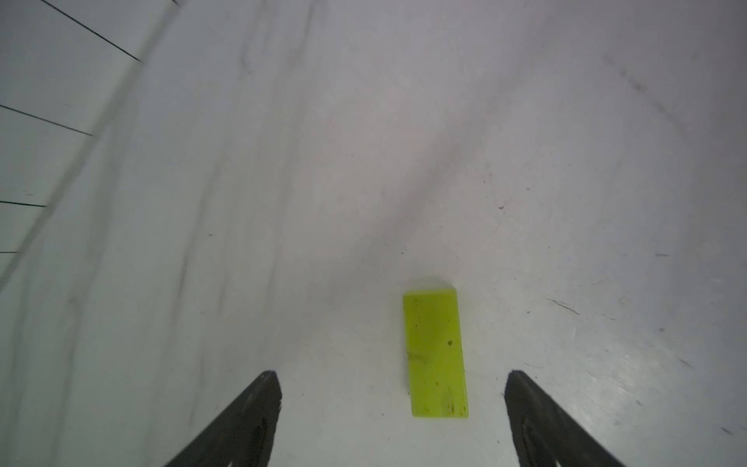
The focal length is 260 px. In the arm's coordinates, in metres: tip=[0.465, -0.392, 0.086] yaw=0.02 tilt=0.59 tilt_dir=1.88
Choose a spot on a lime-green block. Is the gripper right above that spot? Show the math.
Lime-green block: at (437, 351)
Spot straight below the gripper: (402, 345)
Gap right in the picture ~ 0.018 m
Gap up in the picture ~ -0.001 m
Picture right, in the arm's axes = (cos(yaw), sin(yaw)) = (cos(0.02), sin(0.02)) = (1.000, 0.020)
Picture up, in the arm's axes = (-sin(yaw), cos(yaw)) = (-0.020, 1.000)
Move = gap right * picture right + gap up * picture up = 0.018 * (1.000, 0.020) + (-0.001) * (-0.020, 1.000) = (0.018, -0.001) m
New position = tip + move = (0.465, -0.392) + (0.018, -0.001) = (0.483, -0.393) m
Distance to move = sqrt(0.018**2 + (-0.001)**2) = 0.018 m
Lined up (within 0.02 m)? 0.018 < 0.02, so yes
